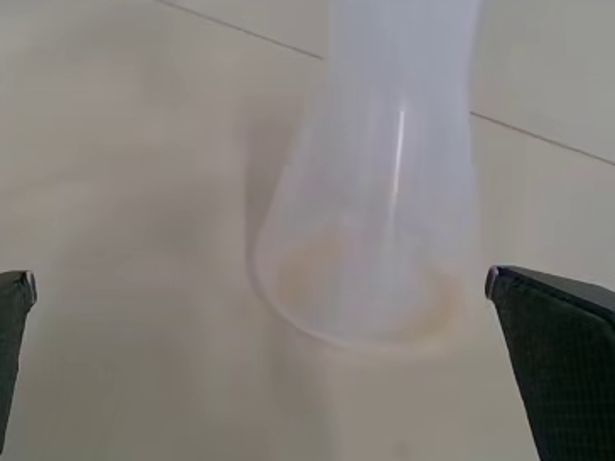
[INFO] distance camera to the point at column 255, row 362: 0.232 m
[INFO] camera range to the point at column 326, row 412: 0.214 m
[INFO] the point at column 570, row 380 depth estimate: 0.083 m
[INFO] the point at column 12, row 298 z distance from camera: 0.090 m
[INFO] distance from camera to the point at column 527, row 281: 0.096 m
